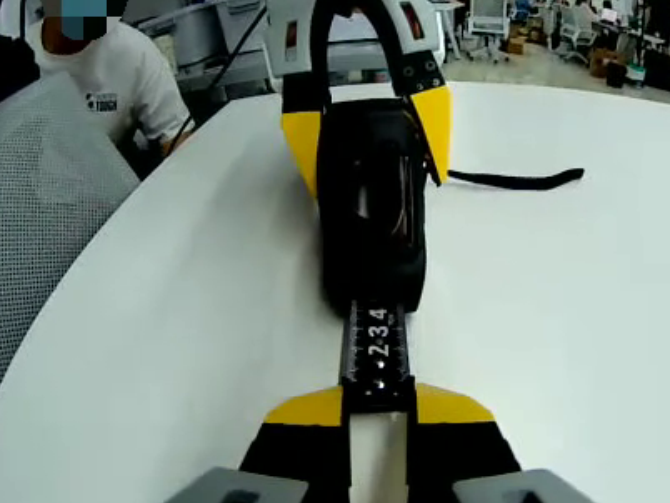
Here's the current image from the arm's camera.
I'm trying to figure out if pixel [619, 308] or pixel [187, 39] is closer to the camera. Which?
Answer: pixel [619, 308]
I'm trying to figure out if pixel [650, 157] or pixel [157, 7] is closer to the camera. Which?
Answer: pixel [650, 157]
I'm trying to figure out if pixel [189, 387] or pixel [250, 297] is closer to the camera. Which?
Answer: pixel [189, 387]
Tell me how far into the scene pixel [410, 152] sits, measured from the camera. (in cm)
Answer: 14.0
